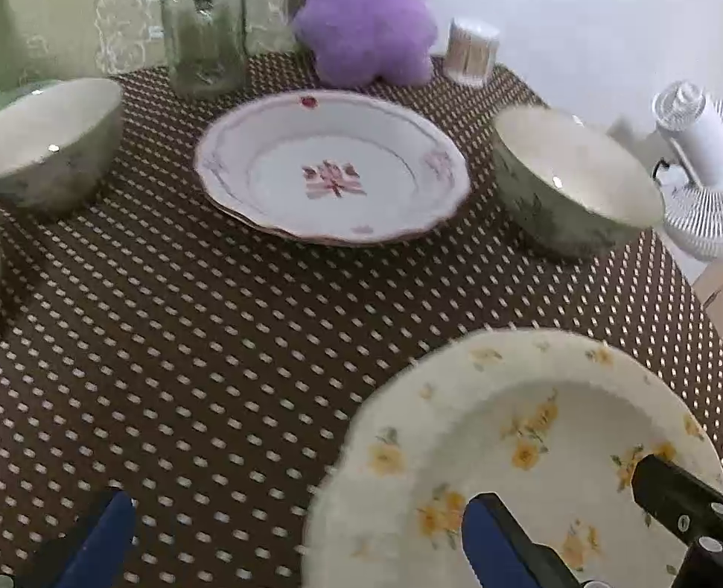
Query: In terms of distance to the camera, which is greater: the toothpick holder at column 474, row 48 or the large bowl at column 572, row 184? Reply in plain English.
Result: It would be the toothpick holder.
Query: Please report the distance between the lens and the pink-flowered plate at column 332, row 174. A rough figure will do. Reply in plain English.
Result: The depth is 31 cm.
Query: Need depth of the purple plush toy at column 362, row 4 from the camera. A rough figure will do. Reply in plain English.
Result: The camera is 36 cm from the purple plush toy at column 362, row 4.
Query: At what distance from the camera does pixel column 56, row 477 appear? A rough figure will do. Reply in plain English.
Result: 16 cm from the camera.
Query: How far do you reckon pixel column 545, row 337 is from the pink-flowered plate at column 332, row 174? A rough figure will do. Reply in plain English.
Result: Roughly 18 cm.
Query: As seen in the photo, which lies farther from the camera: pixel column 178, row 575 or pixel column 83, row 336? Reply in plain English.
Result: Pixel column 83, row 336 is deeper.
Query: In the actual world, the toothpick holder at column 474, row 48 is how far from pixel column 255, row 56? A rough figure will do. Reply in plain English.
Result: They're about 24 cm apart.
Query: Compute the norm of the vector from the purple plush toy at column 362, row 4 to the large bowl at column 572, row 184. A rough figure will do. Reply in plain English.
Result: About 24 cm, straight-line.
